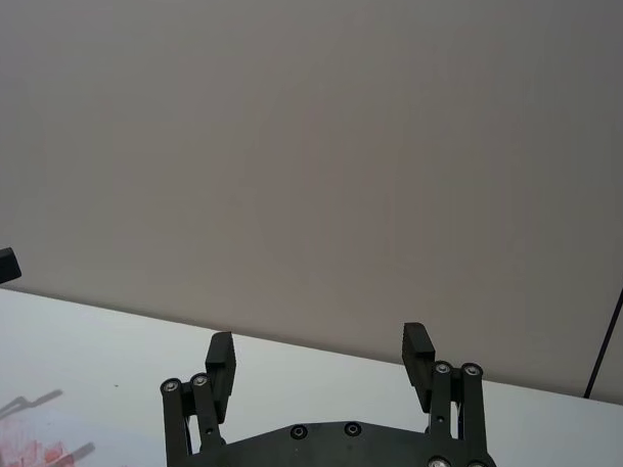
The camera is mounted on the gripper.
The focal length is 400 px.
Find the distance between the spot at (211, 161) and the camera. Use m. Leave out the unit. 0.401
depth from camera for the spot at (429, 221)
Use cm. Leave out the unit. 36.6
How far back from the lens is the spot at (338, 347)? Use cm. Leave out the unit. 45.7
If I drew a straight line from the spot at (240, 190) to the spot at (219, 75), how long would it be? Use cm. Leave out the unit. 11.0
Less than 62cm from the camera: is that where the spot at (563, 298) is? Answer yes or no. Yes
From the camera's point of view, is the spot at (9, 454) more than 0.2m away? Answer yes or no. Yes
